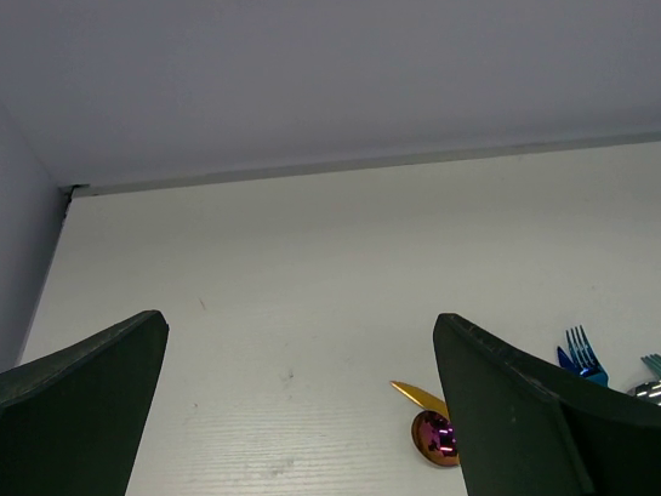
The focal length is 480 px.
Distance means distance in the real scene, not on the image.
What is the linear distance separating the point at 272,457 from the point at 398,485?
0.112 meters

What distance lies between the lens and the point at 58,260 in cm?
57.9

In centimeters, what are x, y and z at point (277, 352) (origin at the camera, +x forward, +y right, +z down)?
(47.9, -5.5, 10.7)

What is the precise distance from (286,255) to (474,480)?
0.457 metres

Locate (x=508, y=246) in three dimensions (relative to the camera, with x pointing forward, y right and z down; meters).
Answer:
(0.549, 0.204, -0.001)

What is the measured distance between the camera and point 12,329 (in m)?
0.550

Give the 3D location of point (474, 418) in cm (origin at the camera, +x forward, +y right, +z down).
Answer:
(11.5, 3.5, 4.2)

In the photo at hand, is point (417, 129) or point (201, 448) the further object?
point (417, 129)

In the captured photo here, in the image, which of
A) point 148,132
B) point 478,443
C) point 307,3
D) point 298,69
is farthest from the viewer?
point 148,132

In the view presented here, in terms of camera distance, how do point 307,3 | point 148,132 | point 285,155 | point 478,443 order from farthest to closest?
point 285,155
point 148,132
point 307,3
point 478,443

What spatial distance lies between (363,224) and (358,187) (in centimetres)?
6.6

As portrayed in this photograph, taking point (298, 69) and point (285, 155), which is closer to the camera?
point (298, 69)

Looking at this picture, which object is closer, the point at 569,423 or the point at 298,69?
the point at 569,423

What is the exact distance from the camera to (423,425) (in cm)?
40.5

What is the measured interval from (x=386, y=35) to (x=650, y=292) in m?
0.401

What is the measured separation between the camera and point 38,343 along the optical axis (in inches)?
19.82

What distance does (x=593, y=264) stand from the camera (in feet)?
1.724

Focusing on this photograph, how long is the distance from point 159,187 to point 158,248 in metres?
0.127

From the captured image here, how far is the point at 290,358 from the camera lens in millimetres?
474

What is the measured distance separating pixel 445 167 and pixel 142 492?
0.511 m

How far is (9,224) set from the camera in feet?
1.863

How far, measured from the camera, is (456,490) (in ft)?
1.272

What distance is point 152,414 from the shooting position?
445 millimetres
